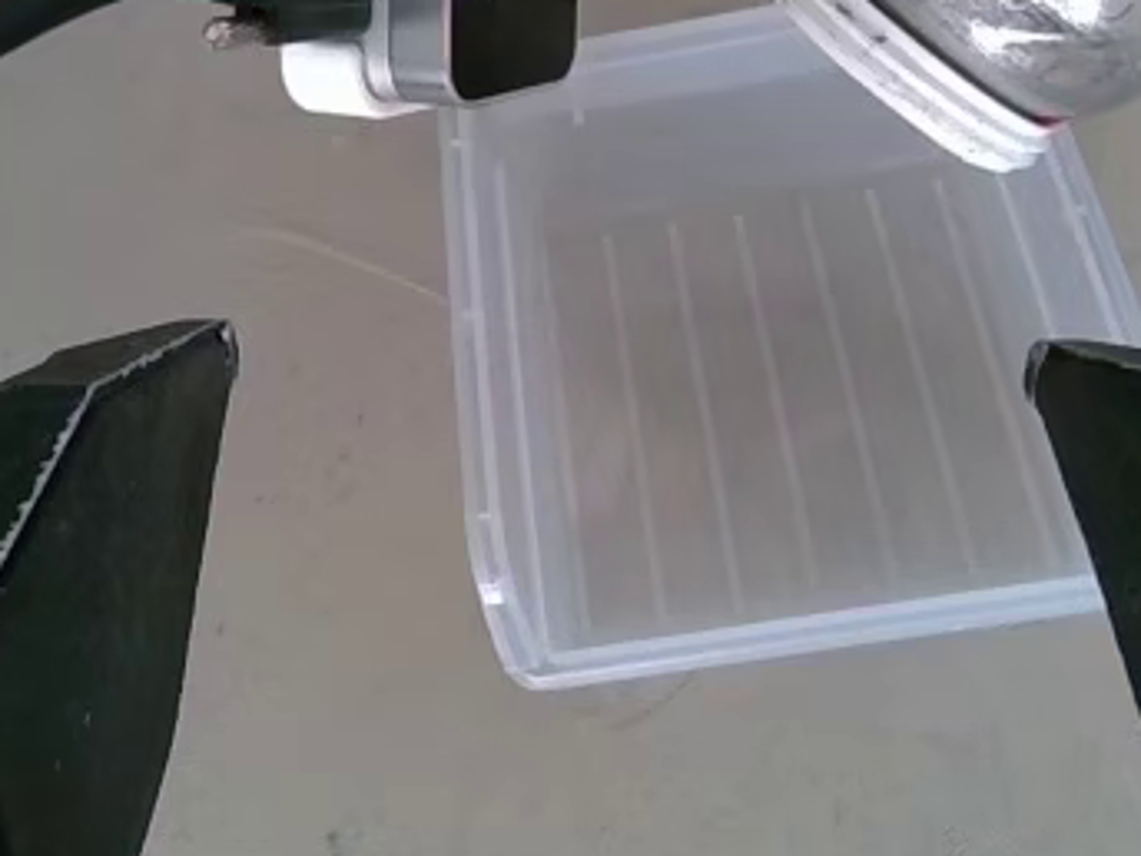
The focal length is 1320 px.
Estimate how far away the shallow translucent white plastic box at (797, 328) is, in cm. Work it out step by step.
Actual size ~ 12.7 cm
Endpoints: (457, 378), (1130, 281)
Apparent size = sqrt((1130 - 457)**2 + (378 - 281)**2) = 680 px
Depth = focal length * actual size / apparent size = 1320 * 12.7 / 680 = 24.7 cm
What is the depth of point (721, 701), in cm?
22.6
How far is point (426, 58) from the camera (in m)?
0.156
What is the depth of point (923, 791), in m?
0.213
